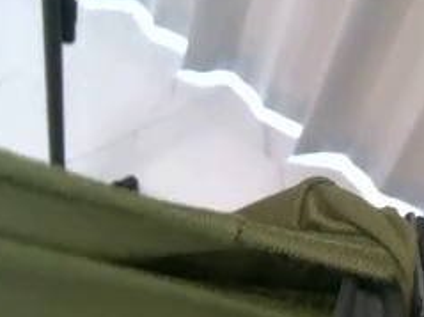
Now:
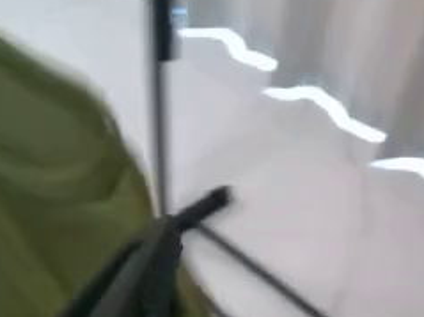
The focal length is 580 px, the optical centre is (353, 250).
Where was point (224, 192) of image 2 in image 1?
[132, 182]
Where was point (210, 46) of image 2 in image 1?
[118, 21]
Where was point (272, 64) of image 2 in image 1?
[184, 45]
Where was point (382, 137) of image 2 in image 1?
[299, 130]
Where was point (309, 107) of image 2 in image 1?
[225, 94]
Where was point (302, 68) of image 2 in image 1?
[218, 53]
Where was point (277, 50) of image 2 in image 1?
[192, 32]
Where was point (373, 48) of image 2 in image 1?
[295, 40]
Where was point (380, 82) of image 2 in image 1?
[301, 75]
